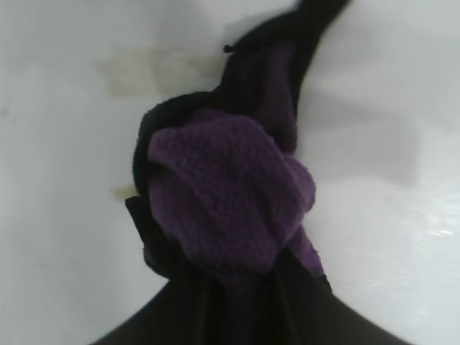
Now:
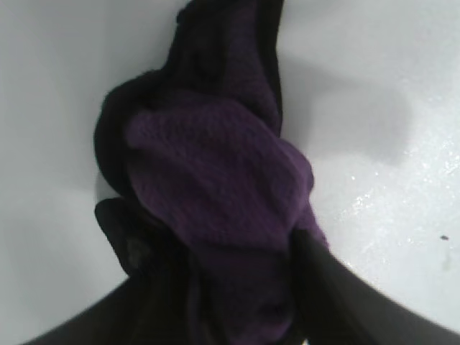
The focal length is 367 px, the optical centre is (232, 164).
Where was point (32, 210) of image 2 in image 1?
[107, 177]
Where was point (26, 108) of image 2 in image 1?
[125, 76]
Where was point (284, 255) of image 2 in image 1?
moved
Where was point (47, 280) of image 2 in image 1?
[104, 254]
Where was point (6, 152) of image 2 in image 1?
[97, 116]
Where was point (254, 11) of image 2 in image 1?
moved
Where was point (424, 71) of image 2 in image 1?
out of view
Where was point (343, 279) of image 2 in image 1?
on the gripper
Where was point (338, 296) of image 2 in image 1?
on the gripper
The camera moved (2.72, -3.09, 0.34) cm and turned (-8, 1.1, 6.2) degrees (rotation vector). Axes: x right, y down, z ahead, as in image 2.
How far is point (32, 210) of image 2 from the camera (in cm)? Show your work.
Same point in image 1: (107, 177)
Lens distortion: small
Without the rotation = (107, 177) rotated by (8, -1.1, -6.2) degrees = (98, 140)
Parallax in y = 140 - 210 = -70 px
Pixels from centre = 140 - 164 = -24 px
Depth = (focal length · move down - pixels from centre · move ahead) / parallax = (367 · (-3.09) - (-24) · 0.34) / (-70) = (-1134.03 - (-8.16)) / (-70) = -1125.87 / (-70) = 16.1 cm
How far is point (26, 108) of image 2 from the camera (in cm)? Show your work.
Same point in image 1: (125, 76)
Lens distortion: small
Without the rotation = (125, 76) rotated by (8, -1.1, -6.2) degrees = (100, 32)
Parallax in y = 32 - 108 = -76 px
Pixels from centre = 32 - 164 = -132 px
Depth = (focal length · move down - pixels from centre · move ahead) / parallax = (367 · (-3.09) - (-132) · 0.34) / (-76) = (-1134.03 - (-44.88)) / (-76) = -1089.15 / (-76) = 14.3 cm
